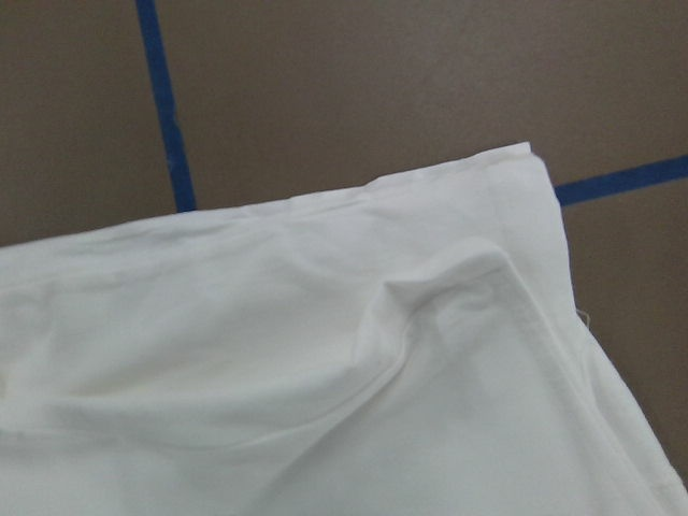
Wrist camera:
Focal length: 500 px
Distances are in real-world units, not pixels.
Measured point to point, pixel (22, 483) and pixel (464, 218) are 229 millimetres apart.
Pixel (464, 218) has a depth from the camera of 215 millimetres.
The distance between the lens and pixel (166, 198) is 239 millimetres.
